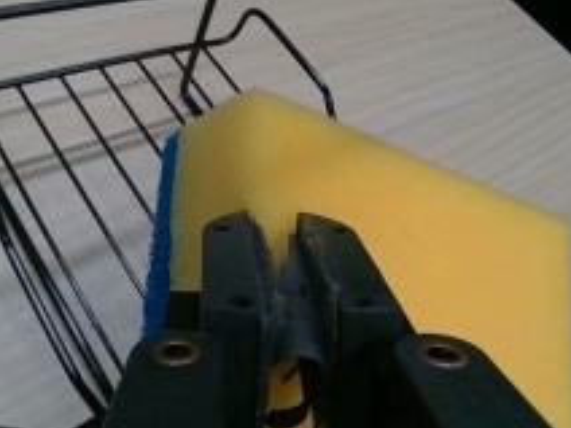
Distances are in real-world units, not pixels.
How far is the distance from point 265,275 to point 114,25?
0.25 m

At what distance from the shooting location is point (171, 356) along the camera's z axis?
0.07 metres

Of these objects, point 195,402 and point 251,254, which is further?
point 251,254

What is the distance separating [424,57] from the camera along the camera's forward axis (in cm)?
39.1

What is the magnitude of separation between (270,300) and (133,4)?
27.5 centimetres

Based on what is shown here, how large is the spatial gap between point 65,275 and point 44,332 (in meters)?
0.02

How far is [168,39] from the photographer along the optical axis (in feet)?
1.03

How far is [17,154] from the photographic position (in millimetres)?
237

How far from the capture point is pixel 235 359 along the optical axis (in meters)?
0.08

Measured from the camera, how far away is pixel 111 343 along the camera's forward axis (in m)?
0.21

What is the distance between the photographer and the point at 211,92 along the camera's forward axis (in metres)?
0.30

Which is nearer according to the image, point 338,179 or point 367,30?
point 338,179

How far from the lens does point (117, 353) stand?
0.20 meters

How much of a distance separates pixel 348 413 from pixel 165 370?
2.8 centimetres

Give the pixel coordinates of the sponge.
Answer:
[405, 222]

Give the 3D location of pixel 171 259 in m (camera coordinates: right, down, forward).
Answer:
(-0.029, 0.011, 0.143)

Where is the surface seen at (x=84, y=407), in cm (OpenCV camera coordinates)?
(-6.8, 6.6, 19.0)

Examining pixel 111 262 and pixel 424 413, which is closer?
pixel 424 413
